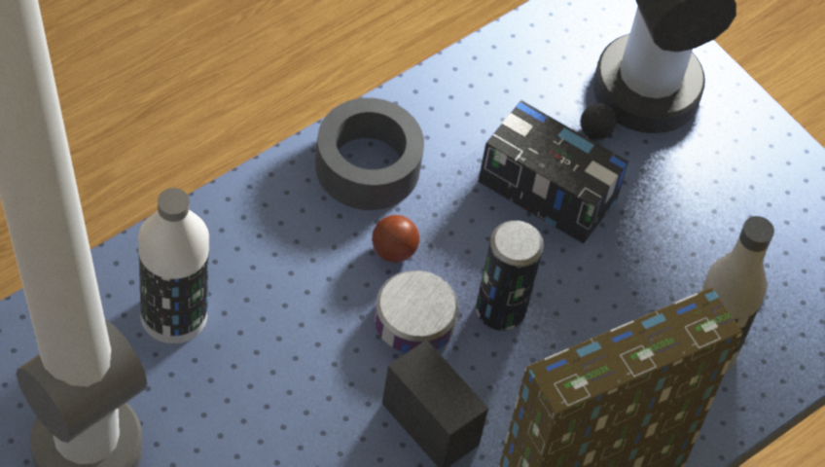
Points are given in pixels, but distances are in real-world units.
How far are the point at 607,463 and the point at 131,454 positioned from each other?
456 mm

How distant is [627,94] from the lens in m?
2.33

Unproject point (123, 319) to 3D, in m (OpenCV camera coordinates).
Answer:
(-0.295, 0.088, 2.160)

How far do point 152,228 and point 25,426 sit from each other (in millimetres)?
244

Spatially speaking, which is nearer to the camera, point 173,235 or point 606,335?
point 606,335

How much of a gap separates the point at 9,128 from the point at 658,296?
831 mm

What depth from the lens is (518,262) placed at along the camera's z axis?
2.08 m

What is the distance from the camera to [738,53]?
3235mm

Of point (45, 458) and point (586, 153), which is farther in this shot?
point (586, 153)

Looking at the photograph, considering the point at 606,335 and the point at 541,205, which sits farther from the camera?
the point at 541,205

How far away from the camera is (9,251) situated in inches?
115.09

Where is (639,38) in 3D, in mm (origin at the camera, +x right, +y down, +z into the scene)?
(244, -209, 2275)

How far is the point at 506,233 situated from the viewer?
6.887 ft

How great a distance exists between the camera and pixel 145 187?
9.850 ft

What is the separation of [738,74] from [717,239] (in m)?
0.23

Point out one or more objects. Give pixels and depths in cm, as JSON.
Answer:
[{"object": "can", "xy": [509, 275], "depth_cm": 210.1}]

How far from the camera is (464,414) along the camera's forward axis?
2.05m

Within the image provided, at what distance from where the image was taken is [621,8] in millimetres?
2447
